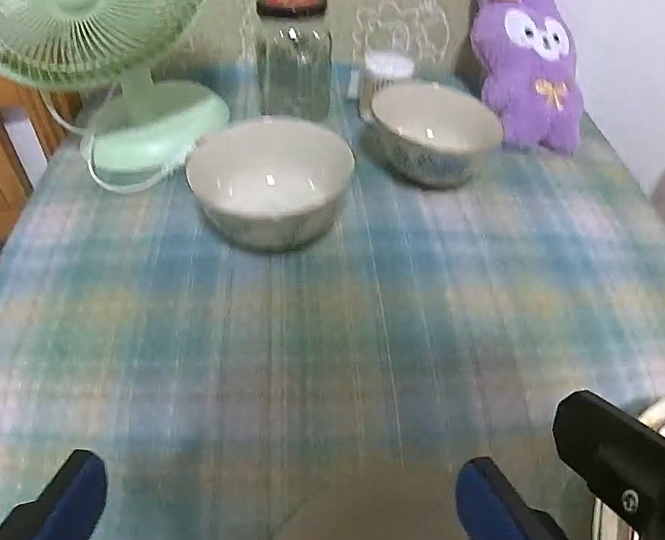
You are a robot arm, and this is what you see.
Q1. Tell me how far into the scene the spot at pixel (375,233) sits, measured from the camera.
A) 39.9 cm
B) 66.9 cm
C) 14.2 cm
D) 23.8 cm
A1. A)

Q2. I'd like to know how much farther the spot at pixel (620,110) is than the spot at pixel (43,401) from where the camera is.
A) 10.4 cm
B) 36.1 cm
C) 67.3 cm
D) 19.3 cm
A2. B)

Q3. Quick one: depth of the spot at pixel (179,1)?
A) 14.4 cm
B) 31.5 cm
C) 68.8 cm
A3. B)

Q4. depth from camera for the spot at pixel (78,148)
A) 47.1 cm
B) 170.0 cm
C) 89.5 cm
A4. A)

